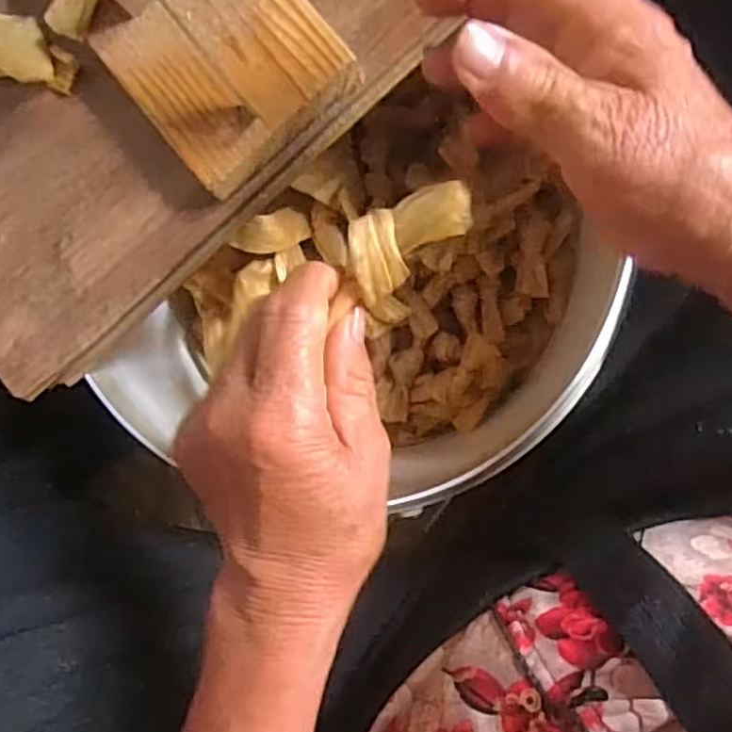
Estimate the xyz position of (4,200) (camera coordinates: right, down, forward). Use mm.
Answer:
(-179, -82, 376)

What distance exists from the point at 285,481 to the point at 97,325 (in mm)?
173

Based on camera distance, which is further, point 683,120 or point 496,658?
point 496,658

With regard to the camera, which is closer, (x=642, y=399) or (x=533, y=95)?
(x=533, y=95)

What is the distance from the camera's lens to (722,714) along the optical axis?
234 mm

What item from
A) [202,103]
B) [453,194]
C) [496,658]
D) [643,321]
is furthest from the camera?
[643,321]

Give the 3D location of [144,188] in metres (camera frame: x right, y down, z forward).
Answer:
(-0.108, -0.086, 0.367)

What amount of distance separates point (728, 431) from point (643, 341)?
2.36 inches

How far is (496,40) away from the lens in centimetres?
22.5

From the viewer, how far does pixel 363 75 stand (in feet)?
1.14

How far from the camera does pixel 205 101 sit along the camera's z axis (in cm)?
34.1

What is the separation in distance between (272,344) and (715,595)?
0.19m

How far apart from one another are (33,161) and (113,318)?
0.285 ft

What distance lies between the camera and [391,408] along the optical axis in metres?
0.51

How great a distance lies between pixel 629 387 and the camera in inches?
15.12

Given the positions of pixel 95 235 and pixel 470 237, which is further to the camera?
pixel 470 237

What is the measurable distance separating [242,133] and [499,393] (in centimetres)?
24.5

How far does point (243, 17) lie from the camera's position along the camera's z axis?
33.9cm

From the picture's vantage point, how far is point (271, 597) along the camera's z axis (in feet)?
0.87

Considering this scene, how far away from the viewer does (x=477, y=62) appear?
0.738ft

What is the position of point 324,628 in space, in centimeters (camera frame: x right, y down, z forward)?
(-1.5, 9.6, 27.0)

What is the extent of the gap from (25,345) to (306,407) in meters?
0.20

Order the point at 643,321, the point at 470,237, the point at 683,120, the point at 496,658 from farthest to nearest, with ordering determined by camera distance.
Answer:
1. the point at 470,237
2. the point at 643,321
3. the point at 496,658
4. the point at 683,120
